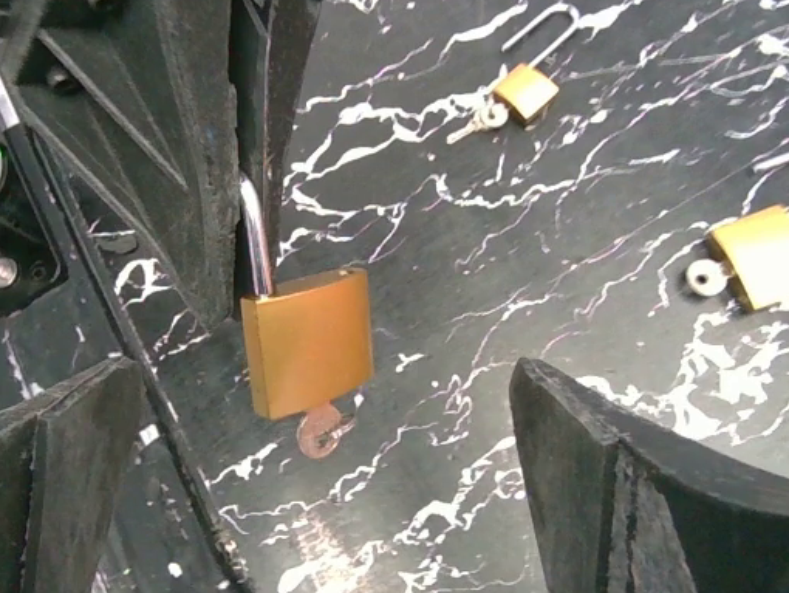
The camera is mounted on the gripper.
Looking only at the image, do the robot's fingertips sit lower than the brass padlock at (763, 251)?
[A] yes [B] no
A

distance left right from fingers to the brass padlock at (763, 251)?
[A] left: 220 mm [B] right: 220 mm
B

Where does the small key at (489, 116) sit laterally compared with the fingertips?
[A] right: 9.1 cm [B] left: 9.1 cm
A

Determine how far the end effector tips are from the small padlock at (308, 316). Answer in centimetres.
2.0 cm

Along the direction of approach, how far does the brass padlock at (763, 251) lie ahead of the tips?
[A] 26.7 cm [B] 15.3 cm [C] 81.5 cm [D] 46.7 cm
B

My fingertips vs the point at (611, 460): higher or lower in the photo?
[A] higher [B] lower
A

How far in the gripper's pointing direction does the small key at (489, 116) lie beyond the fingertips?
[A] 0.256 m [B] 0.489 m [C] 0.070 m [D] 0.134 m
A

